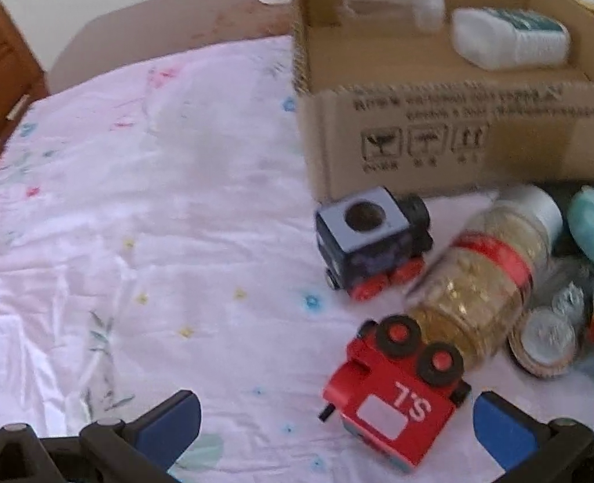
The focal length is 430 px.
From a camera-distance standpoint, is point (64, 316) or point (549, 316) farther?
point (64, 316)

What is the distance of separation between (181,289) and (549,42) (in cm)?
32.4

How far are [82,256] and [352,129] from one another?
0.177 m

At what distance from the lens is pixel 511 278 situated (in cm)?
15.8

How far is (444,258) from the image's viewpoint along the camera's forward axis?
6.82 inches

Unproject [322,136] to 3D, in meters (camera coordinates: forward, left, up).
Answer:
(0.207, -0.012, 0.051)

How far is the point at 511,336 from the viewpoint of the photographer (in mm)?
176

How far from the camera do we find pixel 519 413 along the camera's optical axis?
102mm

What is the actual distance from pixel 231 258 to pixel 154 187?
0.286 feet

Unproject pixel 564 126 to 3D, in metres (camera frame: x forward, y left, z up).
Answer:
(0.201, -0.145, 0.069)

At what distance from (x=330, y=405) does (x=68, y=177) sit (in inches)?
10.49

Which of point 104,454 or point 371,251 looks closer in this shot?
point 104,454

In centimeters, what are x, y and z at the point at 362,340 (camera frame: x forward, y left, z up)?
(16.8, -2.6, -3.9)

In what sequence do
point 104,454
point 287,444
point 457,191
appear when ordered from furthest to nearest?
point 457,191, point 287,444, point 104,454

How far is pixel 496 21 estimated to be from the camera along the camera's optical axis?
0.276 meters

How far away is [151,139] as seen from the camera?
0.312 meters

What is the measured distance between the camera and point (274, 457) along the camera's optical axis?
0.165 metres

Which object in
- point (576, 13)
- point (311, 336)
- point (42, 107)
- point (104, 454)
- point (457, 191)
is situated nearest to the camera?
point (104, 454)

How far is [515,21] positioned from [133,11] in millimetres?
547

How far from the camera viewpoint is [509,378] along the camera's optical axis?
6.73 inches

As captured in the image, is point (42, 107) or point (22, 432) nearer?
point (22, 432)

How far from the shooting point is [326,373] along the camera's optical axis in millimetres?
187

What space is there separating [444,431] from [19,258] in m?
0.282
